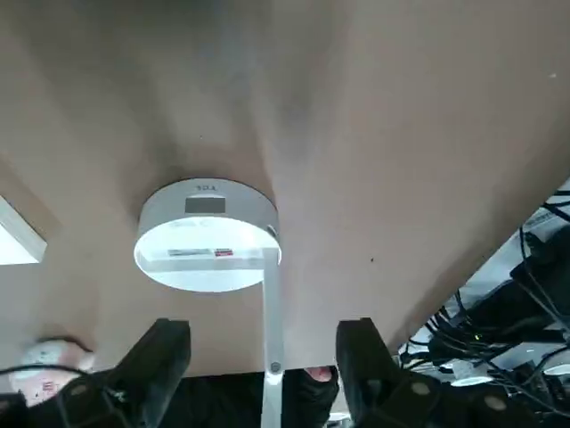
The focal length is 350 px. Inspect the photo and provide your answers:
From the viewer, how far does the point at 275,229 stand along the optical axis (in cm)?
27.7

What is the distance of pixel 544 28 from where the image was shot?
191 millimetres

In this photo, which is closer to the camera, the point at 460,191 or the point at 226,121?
the point at 226,121

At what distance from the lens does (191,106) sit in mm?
209

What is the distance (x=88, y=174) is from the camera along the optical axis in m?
0.24

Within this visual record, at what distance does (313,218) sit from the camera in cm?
31.1

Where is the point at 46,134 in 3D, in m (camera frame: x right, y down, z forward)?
(-0.151, -0.052, 0.214)

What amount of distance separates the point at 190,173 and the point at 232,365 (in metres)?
0.51

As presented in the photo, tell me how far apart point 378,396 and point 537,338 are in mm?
506

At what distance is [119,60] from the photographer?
0.598 ft

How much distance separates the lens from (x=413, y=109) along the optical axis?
225 mm

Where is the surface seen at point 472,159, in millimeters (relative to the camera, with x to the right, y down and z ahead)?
(145, -46, 268)

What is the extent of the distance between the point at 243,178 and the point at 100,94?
0.352ft

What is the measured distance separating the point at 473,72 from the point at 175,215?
0.21 meters

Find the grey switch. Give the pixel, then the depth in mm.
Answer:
[204, 204], 242 mm

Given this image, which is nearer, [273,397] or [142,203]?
[273,397]

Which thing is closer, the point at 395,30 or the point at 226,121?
the point at 395,30

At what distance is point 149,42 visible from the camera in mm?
177
